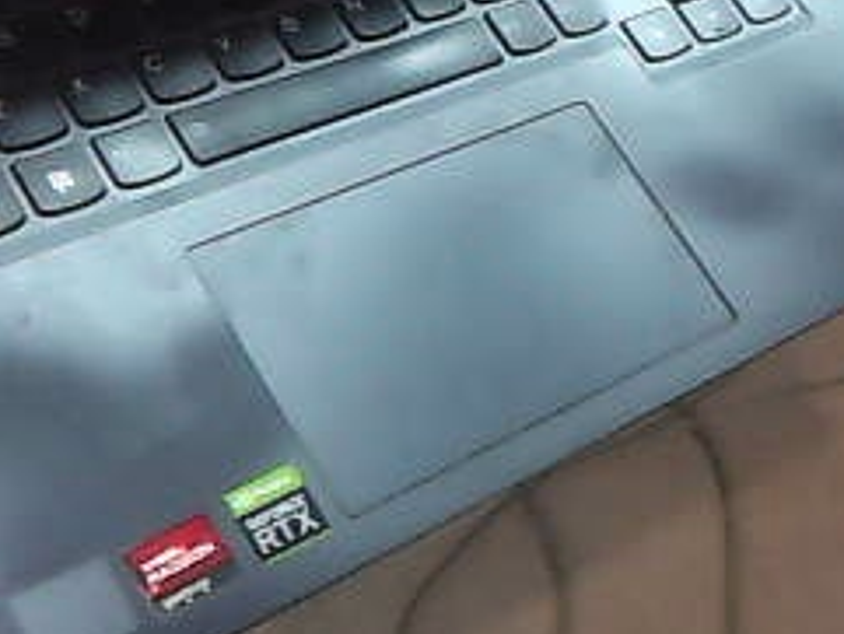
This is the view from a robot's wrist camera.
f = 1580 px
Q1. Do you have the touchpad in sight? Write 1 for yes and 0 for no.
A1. 1

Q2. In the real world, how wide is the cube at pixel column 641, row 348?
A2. I can't see the cube here.

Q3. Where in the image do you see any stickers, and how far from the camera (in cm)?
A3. column 169, row 565, 33.5 centimetres

